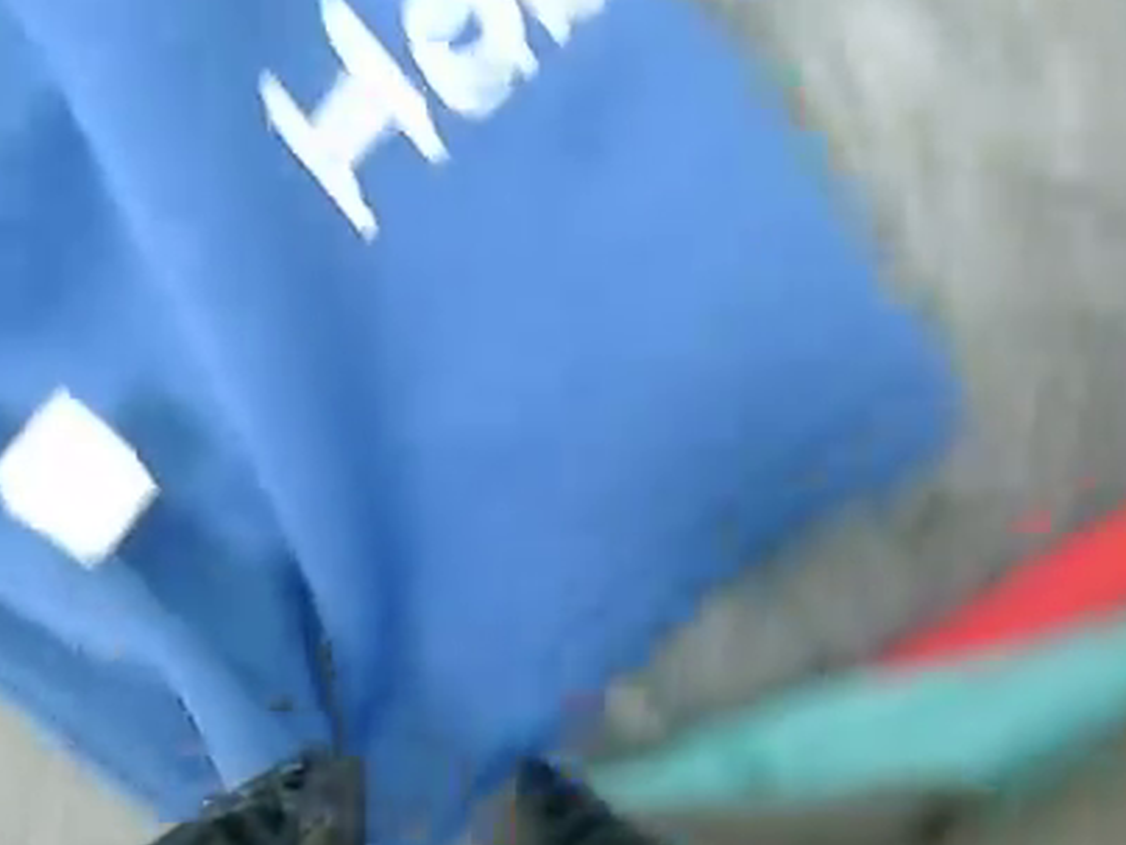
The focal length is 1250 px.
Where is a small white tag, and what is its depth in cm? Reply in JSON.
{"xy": [71, 478], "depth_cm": 17.9}
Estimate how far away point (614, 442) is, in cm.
19.2
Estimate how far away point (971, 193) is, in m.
0.188
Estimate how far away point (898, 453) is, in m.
0.200
